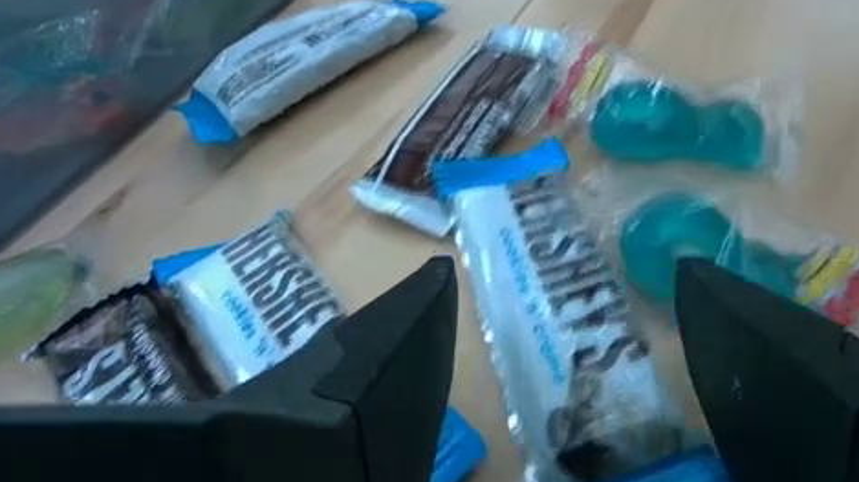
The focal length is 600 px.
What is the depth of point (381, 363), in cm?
6.6
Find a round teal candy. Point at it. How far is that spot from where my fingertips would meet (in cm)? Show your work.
Where the fingertips would meet: at (569, 281), depth ≈ 11.0 cm
Round teal candy: at (649, 125), depth ≈ 14.9 cm
Forward = object depth - fingertip depth = 14.9 - 11.0 = 3.9 cm
Right of the fingertips ≈ 2.4 cm
Down from the fingertips ≈ -3.2 cm
Distance = sqrt(forward^2 + right^2 + down^2) = sqrt(3.9^2 + 2.4^2 + (-3.2)^2) = 5.6 cm
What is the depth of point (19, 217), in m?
0.177
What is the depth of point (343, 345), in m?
0.071
